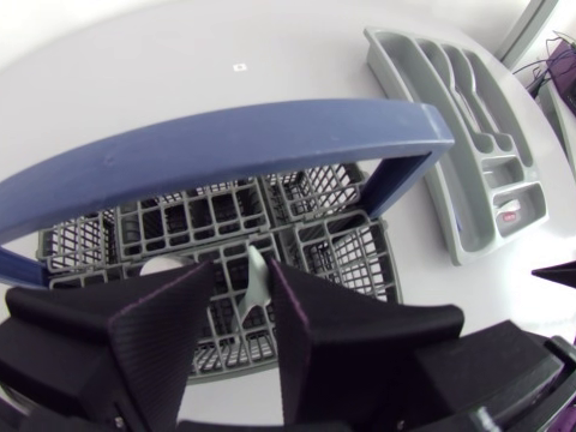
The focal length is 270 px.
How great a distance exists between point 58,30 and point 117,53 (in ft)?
0.781

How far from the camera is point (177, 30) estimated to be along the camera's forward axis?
36.0 centimetres

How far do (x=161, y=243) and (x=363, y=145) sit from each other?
123 mm

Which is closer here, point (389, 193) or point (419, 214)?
point (389, 193)

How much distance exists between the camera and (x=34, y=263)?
0.109 metres

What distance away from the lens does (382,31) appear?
333 mm

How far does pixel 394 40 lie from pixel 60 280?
0.503 meters

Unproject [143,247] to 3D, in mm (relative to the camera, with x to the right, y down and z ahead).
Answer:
(-79, 19, 135)

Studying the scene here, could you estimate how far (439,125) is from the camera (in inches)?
3.11

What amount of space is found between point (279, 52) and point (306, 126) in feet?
1.244

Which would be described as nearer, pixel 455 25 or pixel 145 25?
pixel 145 25

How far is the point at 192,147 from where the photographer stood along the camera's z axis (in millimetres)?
54

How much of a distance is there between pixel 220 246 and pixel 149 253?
0.040m

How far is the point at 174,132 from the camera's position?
0.054 metres

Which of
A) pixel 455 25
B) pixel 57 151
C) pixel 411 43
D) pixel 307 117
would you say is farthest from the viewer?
pixel 455 25

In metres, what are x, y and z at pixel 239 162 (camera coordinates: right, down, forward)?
(-0.010, -0.011, 0.055)

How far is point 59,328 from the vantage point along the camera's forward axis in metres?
0.035

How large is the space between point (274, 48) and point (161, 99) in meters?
0.190

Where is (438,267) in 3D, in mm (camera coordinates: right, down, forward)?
(181, 63, 288)

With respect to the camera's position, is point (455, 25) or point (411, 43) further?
point (455, 25)

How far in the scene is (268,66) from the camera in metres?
0.348

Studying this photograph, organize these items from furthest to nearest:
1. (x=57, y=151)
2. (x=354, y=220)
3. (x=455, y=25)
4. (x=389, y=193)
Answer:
(x=455, y=25), (x=57, y=151), (x=354, y=220), (x=389, y=193)

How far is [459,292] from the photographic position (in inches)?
11.08
